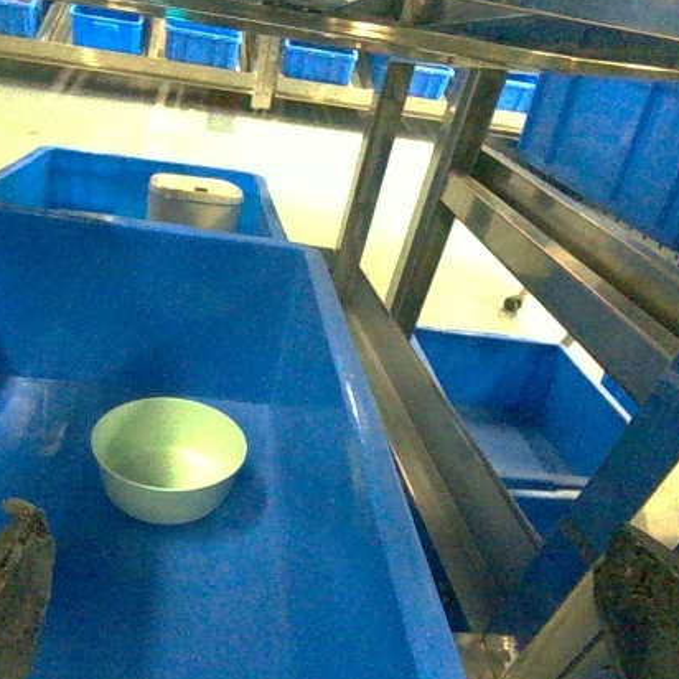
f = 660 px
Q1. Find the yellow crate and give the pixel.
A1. I can't tell, because I don't see any yellow crate.

Q2. What's the green bowl's width, in cm? No need to be exact.
A2. approx. 12 centimeters

Q3. Can the camera see the crate right now?
A3. yes

